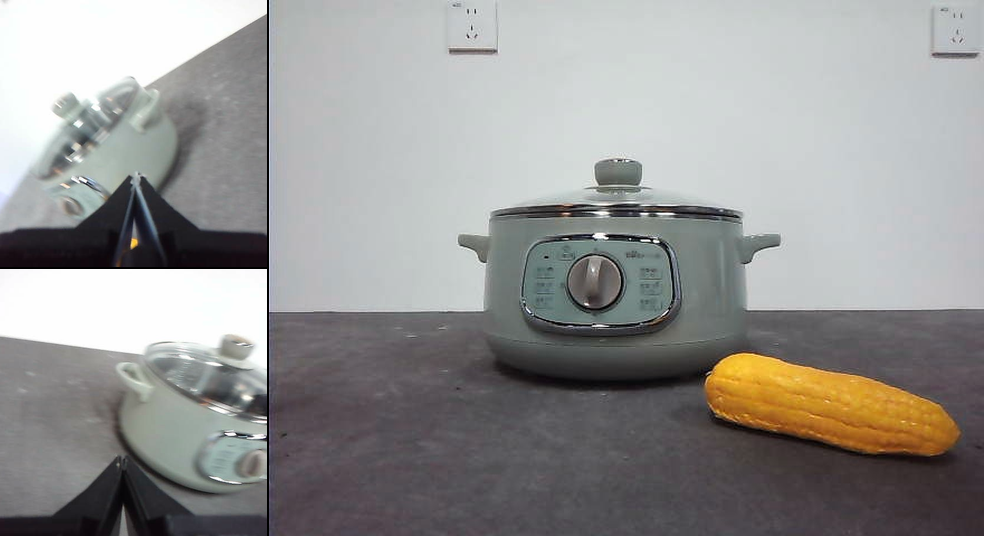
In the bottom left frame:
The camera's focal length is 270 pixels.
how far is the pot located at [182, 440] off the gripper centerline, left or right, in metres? Probably 0.075 m to the right.
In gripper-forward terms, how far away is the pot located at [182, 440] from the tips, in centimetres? About 18.4 cm, forward only.
